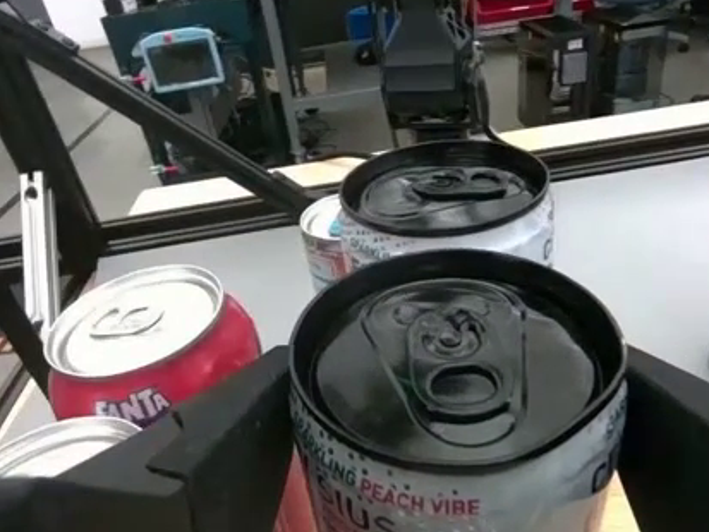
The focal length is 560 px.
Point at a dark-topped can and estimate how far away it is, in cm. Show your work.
Location: (436, 194)
Edges: (341, 206), (551, 200)
Span in the image = √((551 − 341)² + (206 − 200)²) = 210 px
Actual span ≈ 5.1 cm
Depth = focal length × actual span ÷ span in the image = 560 × 5.1 ÷ 210 = 13.6 cm
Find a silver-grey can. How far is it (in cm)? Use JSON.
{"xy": [327, 259], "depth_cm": 26.9}
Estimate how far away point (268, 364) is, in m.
0.092
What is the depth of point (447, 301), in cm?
10.4
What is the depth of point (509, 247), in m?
0.126
